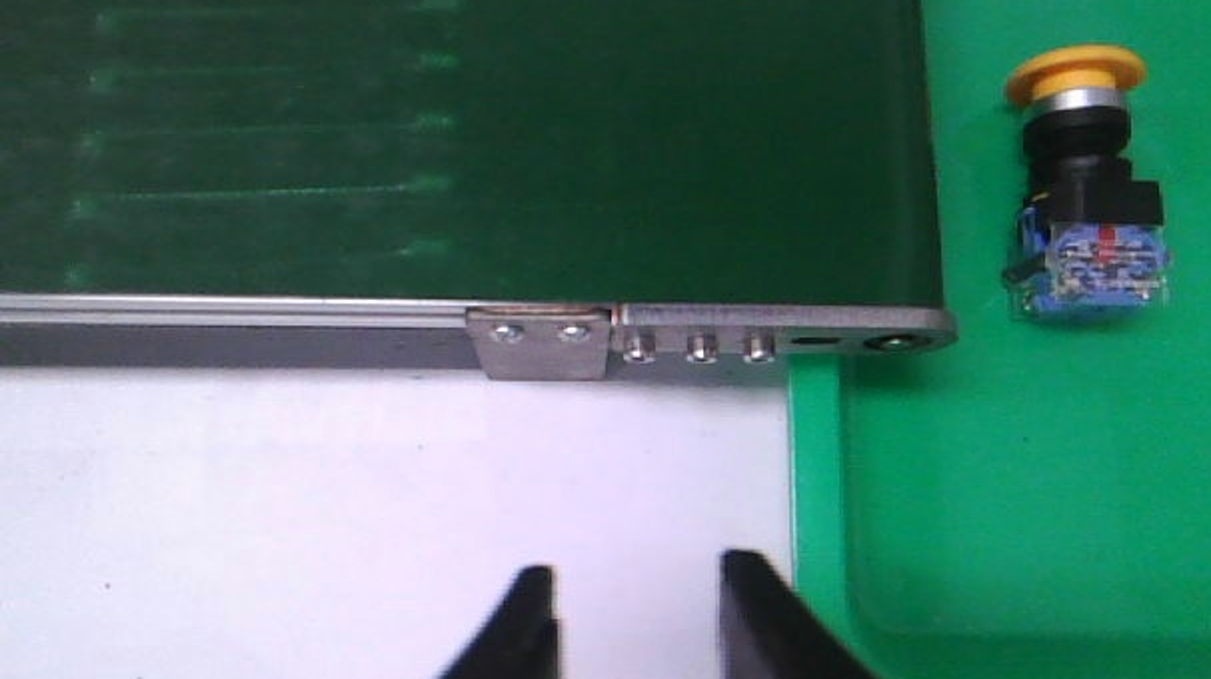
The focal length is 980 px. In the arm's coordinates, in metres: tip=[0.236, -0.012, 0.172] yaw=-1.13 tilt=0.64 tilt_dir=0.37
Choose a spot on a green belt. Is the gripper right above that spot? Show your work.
Green belt: pixel (462, 100)
Spot straight below the gripper: (625, 647)
Error right in the picture ≈ -0.038 m
Error up in the picture ≈ 0.123 m
Picture right, in the arm's axes = (cos(yaw), sin(yaw)) = (cos(-1.13), sin(-1.13)) = (0.427, -0.904)
Picture up, in the arm's axes = (-sin(yaw), cos(yaw)) = (0.904, 0.427)
Move = error right * picture right + error up * picture up = -0.038 * (0.427, -0.904) + 0.123 * (0.904, 0.427) = (0.095, 0.087) m
New position = tip + move = (0.236, -0.012) + (0.095, 0.087) = (0.331, 0.075) m
Length of the move = sqrt(0.095^2 + 0.087^2) = 0.129 m
Lined up (within 0.02 m)? 0.129 >= 0.02, so no
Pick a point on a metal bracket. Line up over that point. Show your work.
Metal bracket: pixel (700, 338)
Spot straight below the gripper: (625, 647)
Error right in the picture ≈ 0.017 m
Error up in the picture ≈ 0.069 m
Picture right, in the arm's axes = (cos(yaw), sin(yaw)) = (cos(-1.13), sin(-1.13)) = (0.427, -0.904)
Picture up, in the arm's axes = (-sin(yaw), cos(yaw)) = (0.904, 0.427)
Move = error right * picture right + error up * picture up = 0.017 * (0.427, -0.904) + 0.069 * (0.904, 0.427) = (0.070, 0.014) m
New position = tip + move = (0.236, -0.012) + (0.070, 0.014) = (0.306, 0.002) m
Length of the move = sqrt(0.070^2 + 0.014^2) = 0.071 m
Lined up before the move (within 0.02 m)? 0.071 >= 0.02, so no
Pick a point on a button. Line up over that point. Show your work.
Button: pixel (1080, 190)
Spot straight below the gripper: (625, 647)
Error right in the picture ≈ 0.130 m
Error up in the picture ≈ 0.123 m
Picture right, in the arm's axes = (cos(yaw), sin(yaw)) = (cos(-1.13), sin(-1.13)) = (0.427, -0.904)
Picture up, in the arm's axes = (-sin(yaw), cos(yaw)) = (0.904, 0.427)
Move = error right * picture right + error up * picture up = 0.130 * (0.427, -0.904) + 0.123 * (0.904, 0.427) = (0.167, -0.065) m
New position = tip + move = (0.236, -0.012) + (0.167, -0.065) = (0.403, -0.077) m
Length of the move = sqrt(0.167^2 + (-0.065)^2) = 0.179 m
Lined up before the move (within 0.02 m)? 0.179 >= 0.02, so no
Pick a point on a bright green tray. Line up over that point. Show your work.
Bright green tray: pixel (1040, 490)
Spot straight below the gripper: (625, 647)
Error right in the picture ≈ 0.122 m
Error up in the picture ≈ 0.043 m
Picture right, in the arm's axes = (cos(yaw), sin(yaw)) = (cos(-1.13), sin(-1.13)) = (0.427, -0.904)
Picture up, in the arm's axes = (-sin(yaw), cos(yaw)) = (0.904, 0.427)
Move = error right * picture right + error up * picture up = 0.122 * (0.427, -0.904) + 0.043 * (0.904, 0.427) = (0.091, -0.092) m
New position = tip + move = (0.236, -0.012) + (0.091, -0.092) = (0.327, -0.104) m
Length of the move = sqrt(0.091^2 + (-0.092)^2) = 0.129 m
Lined up before the move (within 0.02 m)? 0.129 >= 0.02, so no
